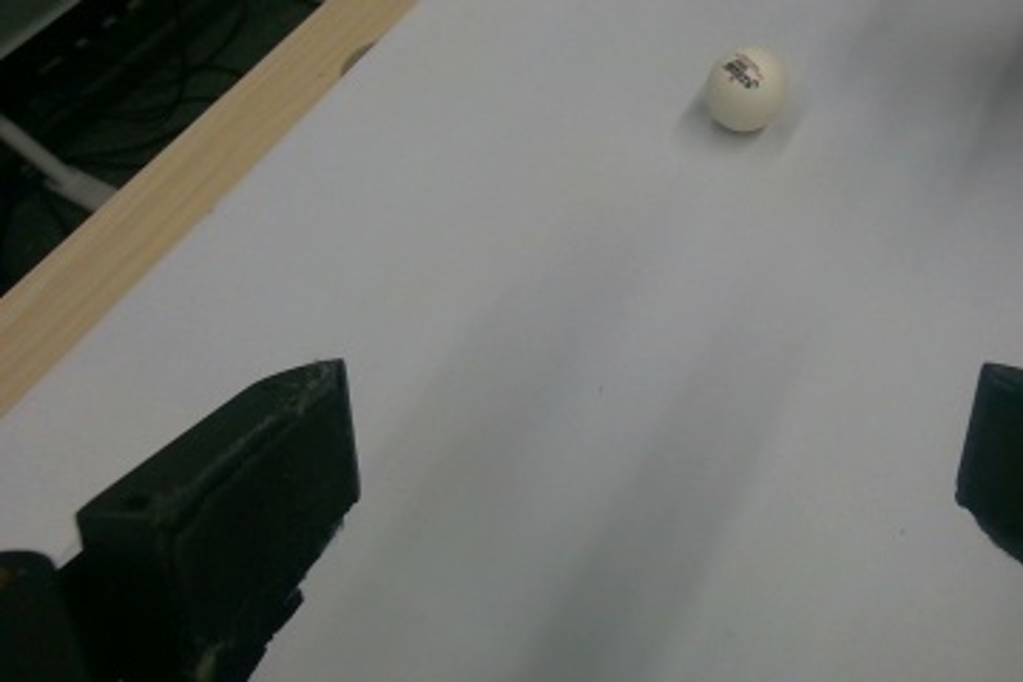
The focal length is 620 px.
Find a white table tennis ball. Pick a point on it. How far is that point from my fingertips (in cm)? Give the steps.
Where the fingertips would meet: at (655, 382), depth ≈ 11.4 cm
White table tennis ball: at (745, 80), depth ≈ 28.9 cm
Forward = object depth - fingertip depth = 28.9 - 11.4 = 17.5 cm
Right of the fingertips ≈ 5.8 cm
Down from the fingertips ≈ -13.0 cm
Distance = √(forward² + right² + down²) = √(17.5² + 5.8² + (-13.0)²) = 22.6 cm
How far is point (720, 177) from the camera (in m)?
0.311
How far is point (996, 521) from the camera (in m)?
0.069
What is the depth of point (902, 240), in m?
0.284
